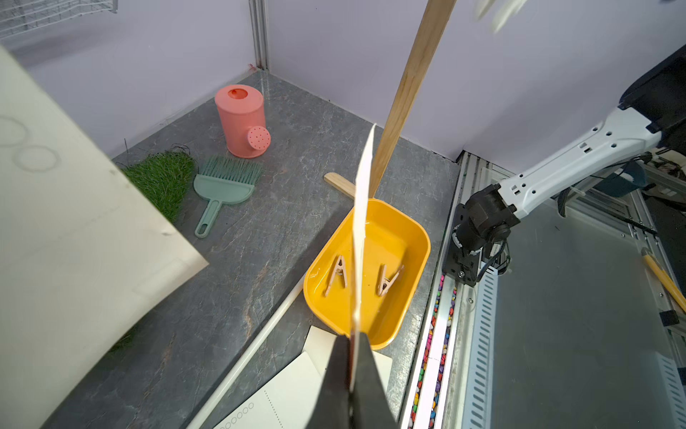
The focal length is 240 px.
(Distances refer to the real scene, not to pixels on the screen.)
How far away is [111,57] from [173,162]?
0.740 ft

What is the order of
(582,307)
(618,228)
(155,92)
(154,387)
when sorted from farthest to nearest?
(618,228) > (155,92) > (582,307) > (154,387)

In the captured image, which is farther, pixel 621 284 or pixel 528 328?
pixel 621 284

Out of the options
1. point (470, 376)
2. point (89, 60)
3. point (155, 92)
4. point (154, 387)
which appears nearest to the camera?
point (154, 387)

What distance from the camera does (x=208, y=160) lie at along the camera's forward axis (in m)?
0.542

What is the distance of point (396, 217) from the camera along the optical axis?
0.491 m

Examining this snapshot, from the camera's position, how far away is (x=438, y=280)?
492 millimetres

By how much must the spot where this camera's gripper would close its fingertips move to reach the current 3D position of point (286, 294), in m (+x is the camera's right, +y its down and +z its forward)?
(-0.104, 0.086, 0.326)

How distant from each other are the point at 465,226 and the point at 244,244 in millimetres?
440

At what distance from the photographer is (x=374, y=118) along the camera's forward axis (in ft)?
2.537

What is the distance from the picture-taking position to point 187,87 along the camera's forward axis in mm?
635

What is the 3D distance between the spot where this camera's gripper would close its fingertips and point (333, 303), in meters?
0.345

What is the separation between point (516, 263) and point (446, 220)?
0.173m

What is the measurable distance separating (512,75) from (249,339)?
762 mm

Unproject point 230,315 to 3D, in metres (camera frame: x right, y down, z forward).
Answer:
(-0.187, 0.158, 0.390)

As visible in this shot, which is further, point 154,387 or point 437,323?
point 437,323

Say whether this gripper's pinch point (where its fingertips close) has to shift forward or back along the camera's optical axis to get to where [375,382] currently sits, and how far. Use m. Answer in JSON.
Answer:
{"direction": "back", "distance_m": 0.027}

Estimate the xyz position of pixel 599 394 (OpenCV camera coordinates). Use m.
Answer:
(0.448, 0.302, 0.424)

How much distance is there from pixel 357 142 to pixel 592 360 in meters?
0.662

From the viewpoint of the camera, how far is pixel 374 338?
39.0 cm

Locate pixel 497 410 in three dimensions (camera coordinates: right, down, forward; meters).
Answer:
(0.241, 0.298, 0.384)

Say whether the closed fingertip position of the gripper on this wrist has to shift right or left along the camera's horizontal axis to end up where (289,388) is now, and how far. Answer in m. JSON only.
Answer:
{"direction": "left", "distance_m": 0.083}

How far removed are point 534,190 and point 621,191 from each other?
24.14 inches

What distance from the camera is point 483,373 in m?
0.412

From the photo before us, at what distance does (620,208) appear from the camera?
2.375 ft

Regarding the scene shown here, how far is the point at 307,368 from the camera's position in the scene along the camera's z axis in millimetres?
366

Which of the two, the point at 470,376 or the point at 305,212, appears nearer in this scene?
the point at 470,376
